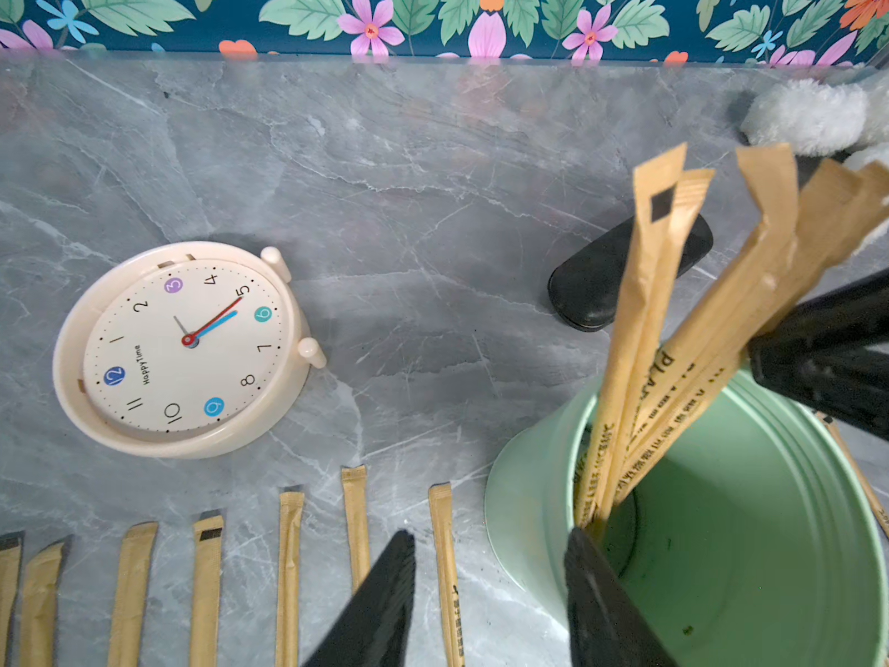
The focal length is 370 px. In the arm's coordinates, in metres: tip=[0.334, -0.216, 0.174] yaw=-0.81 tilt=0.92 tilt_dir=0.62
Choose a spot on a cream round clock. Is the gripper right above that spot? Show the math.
Cream round clock: at (185, 351)
Going straight down, the gripper lands at: (453, 532)
Error right in the picture ≈ -0.166 m
Error up in the picture ≈ 0.093 m
Picture right, in the arm's axes = (cos(yaw), sin(yaw)) = (cos(-0.81), sin(-0.81)) = (0.689, -0.724)
Picture up, in the arm's axes = (-sin(yaw), cos(yaw)) = (0.724, 0.689)
Move = error right · picture right + error up · picture up = -0.166 · (0.689, -0.724) + 0.093 · (0.724, 0.689) = (-0.047, 0.184) m
New position = tip + move = (0.334, -0.216) + (-0.047, 0.184) = (0.287, -0.032) m
Length of the move = √((-0.047)² + 0.184²) = 0.190 m
Lined up (within 0.02 m)? 0.190 ≥ 0.02, so no
